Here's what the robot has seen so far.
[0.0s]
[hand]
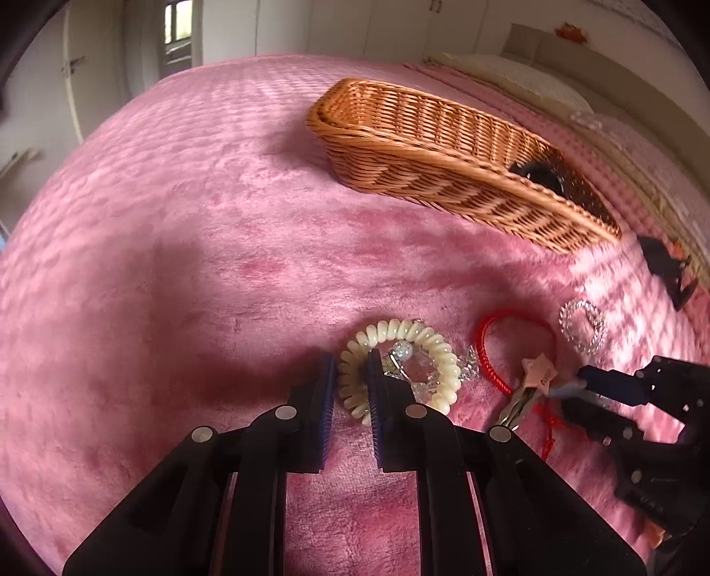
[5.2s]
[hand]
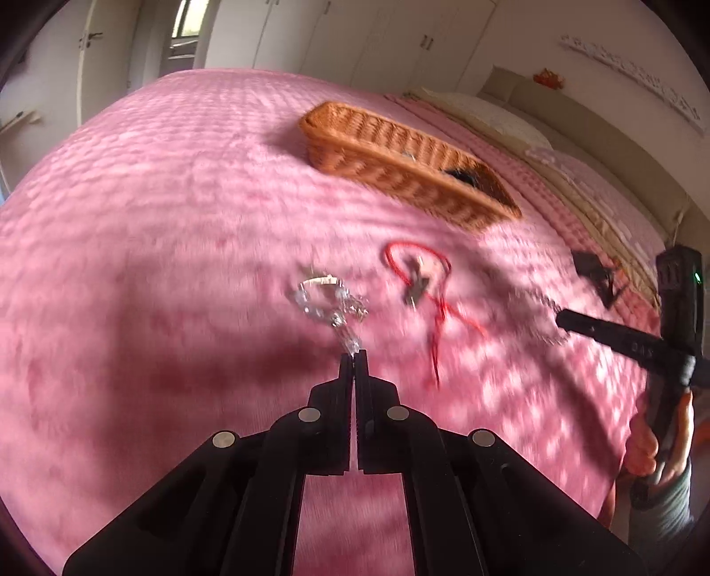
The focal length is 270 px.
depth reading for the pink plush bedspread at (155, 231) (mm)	158
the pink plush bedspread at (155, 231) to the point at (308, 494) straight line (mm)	194
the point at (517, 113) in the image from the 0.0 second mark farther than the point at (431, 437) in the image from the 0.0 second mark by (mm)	562
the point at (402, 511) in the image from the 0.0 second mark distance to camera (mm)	82
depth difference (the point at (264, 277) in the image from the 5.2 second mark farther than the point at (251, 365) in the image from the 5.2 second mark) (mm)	40
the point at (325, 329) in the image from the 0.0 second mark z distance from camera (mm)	127
